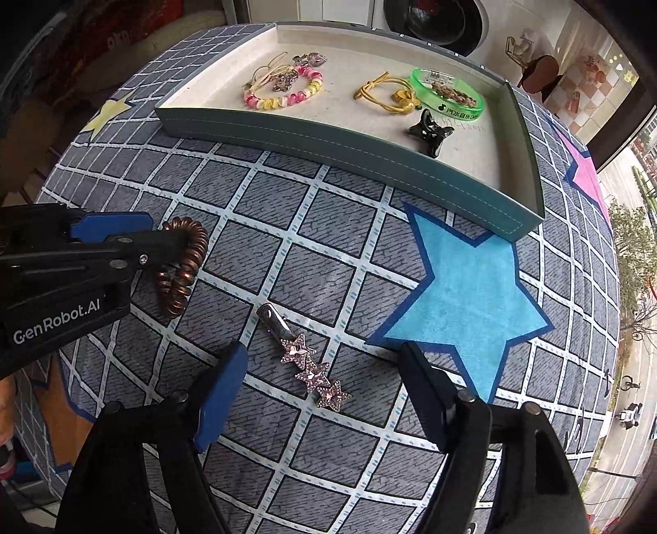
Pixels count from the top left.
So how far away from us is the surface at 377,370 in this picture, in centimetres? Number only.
11.8
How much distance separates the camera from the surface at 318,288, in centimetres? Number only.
12.8
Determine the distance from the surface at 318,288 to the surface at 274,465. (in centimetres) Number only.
9.7
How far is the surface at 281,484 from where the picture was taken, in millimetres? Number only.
100
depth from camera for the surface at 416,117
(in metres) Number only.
0.162
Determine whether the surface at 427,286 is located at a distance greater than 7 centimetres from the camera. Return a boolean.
true
